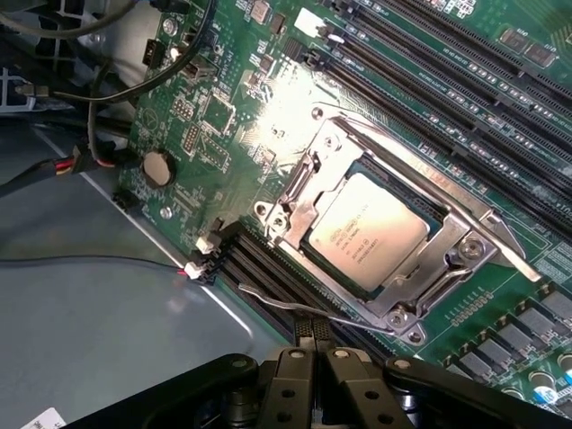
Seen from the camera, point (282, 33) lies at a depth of 0.147 meters.
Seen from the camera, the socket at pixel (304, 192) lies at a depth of 0.158 meters.
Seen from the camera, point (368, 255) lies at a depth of 0.150 meters.
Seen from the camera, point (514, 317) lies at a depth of 0.135 meters.
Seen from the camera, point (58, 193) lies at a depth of 0.207 meters.
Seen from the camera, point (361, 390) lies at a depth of 0.084 meters.
